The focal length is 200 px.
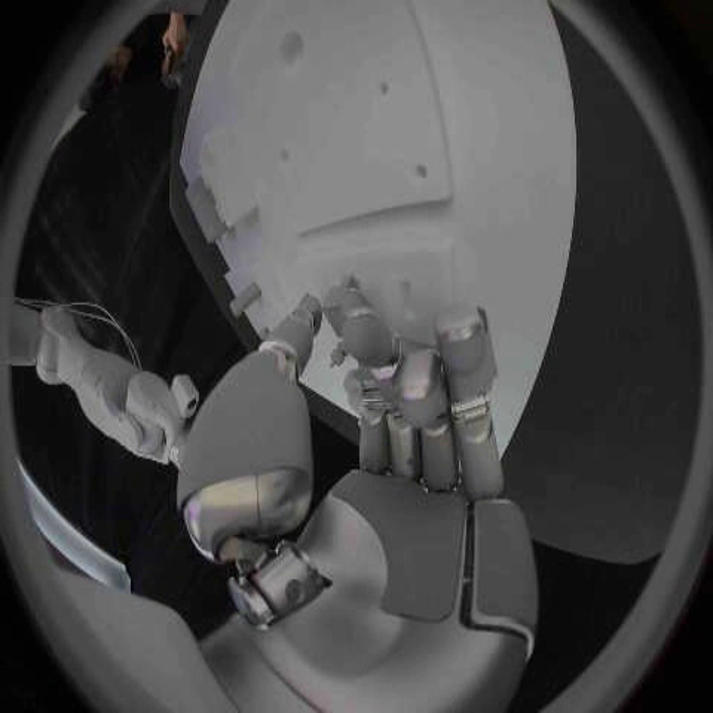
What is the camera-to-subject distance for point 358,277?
0.117 m

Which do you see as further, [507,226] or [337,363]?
[337,363]

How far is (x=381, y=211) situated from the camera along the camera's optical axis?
93 millimetres

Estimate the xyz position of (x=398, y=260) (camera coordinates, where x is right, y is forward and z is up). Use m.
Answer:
(0.019, 0.095, 0.038)

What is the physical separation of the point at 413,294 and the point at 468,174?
0.179ft

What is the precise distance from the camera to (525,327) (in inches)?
3.22

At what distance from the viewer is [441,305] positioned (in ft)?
0.313

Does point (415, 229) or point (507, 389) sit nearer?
point (415, 229)

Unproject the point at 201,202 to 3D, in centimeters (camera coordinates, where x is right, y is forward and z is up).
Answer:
(-16.9, 15.2, 13.2)

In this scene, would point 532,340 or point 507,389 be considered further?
point 507,389

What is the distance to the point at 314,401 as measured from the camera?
0.462m

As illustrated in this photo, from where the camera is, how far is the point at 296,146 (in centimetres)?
8.4

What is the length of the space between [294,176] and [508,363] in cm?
15.4

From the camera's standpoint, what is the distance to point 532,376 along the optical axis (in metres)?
0.093

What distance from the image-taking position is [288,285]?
0.184m

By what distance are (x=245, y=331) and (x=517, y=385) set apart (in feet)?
1.850

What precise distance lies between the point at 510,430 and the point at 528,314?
8.9cm
